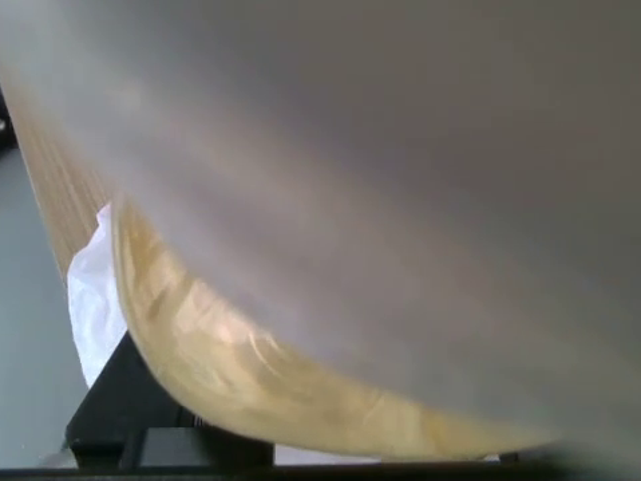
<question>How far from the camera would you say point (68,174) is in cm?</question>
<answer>31.5</answer>
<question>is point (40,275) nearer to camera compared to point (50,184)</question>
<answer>No.</answer>
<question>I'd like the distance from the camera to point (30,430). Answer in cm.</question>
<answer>98.3</answer>
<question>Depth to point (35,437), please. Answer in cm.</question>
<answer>97.4</answer>
